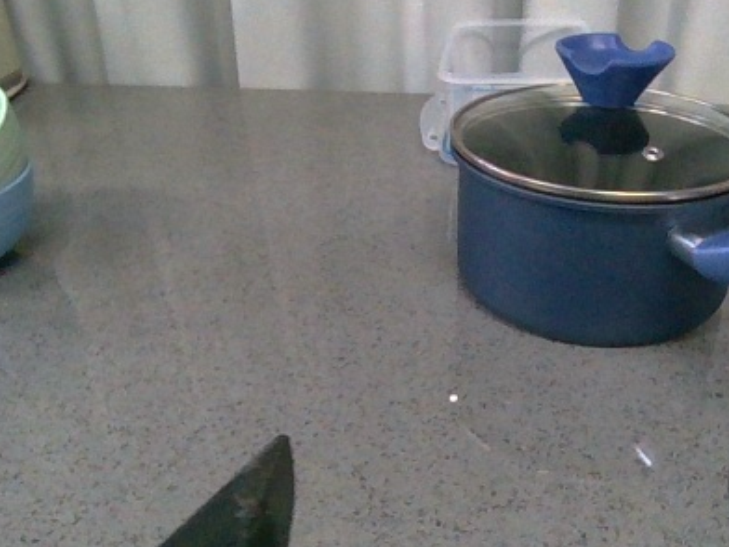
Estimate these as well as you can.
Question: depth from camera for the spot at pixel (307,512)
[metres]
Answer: 0.293 m.

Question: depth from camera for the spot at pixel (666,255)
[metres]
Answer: 0.341 m.

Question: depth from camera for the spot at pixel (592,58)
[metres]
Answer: 0.378 m.

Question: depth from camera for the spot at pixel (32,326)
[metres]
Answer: 0.423 m.

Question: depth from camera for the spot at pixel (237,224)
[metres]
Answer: 0.525 m.

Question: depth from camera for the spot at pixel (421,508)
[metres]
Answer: 0.289 m.

